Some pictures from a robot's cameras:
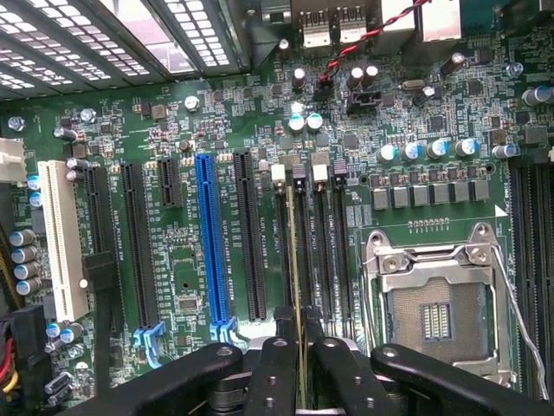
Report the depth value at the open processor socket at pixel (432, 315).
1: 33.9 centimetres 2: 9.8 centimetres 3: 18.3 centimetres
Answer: 3
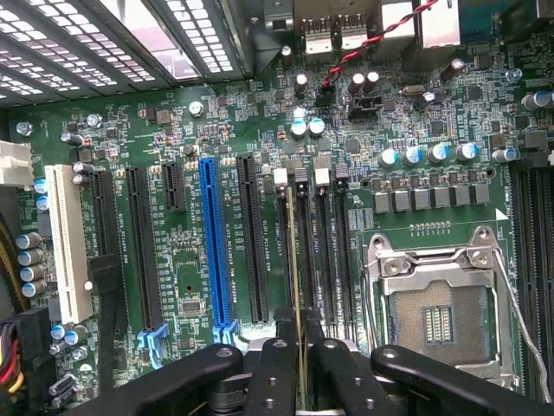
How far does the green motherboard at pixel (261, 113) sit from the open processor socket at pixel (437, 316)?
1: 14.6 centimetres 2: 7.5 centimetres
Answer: 1
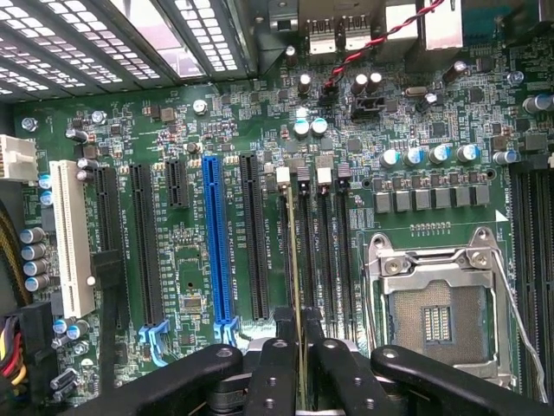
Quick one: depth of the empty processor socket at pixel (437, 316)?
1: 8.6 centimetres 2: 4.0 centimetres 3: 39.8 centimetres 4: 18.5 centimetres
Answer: 4
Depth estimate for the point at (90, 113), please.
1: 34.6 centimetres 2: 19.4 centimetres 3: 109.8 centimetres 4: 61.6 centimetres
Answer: 2
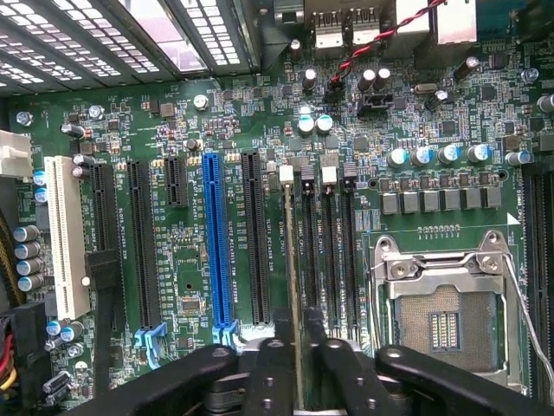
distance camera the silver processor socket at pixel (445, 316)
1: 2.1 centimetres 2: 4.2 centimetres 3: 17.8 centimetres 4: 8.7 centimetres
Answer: 3
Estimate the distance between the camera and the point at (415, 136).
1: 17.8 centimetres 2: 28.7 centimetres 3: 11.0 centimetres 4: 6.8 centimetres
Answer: 1
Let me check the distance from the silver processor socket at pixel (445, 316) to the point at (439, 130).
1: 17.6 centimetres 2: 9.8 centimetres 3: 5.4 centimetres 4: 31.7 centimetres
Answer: 2
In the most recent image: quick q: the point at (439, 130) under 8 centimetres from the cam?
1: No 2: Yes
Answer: 1
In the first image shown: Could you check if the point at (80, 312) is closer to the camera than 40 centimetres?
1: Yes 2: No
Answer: 1
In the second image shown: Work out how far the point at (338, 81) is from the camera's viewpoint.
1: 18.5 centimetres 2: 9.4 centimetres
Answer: 1
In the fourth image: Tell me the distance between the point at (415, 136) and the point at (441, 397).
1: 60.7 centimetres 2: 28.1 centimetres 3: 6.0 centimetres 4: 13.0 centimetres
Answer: 4
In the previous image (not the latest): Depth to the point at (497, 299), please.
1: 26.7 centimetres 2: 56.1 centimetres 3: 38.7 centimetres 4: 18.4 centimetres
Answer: 4
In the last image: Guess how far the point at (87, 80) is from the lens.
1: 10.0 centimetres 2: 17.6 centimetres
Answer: 2
